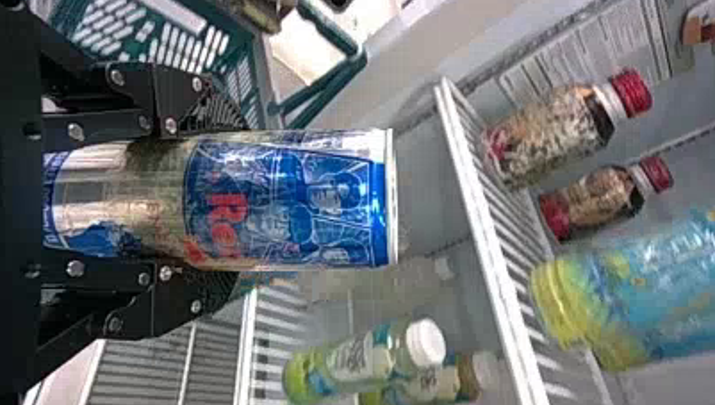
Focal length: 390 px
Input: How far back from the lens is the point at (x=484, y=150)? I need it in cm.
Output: 34.3 centimetres.
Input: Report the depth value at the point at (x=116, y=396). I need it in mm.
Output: 702 millimetres.
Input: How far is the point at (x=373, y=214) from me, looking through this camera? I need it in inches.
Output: 5.0 inches.
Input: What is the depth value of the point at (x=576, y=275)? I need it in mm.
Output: 260 millimetres.
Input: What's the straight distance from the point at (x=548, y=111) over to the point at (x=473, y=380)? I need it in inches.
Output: 11.3 inches.
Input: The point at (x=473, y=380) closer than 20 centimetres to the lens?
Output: Nope.
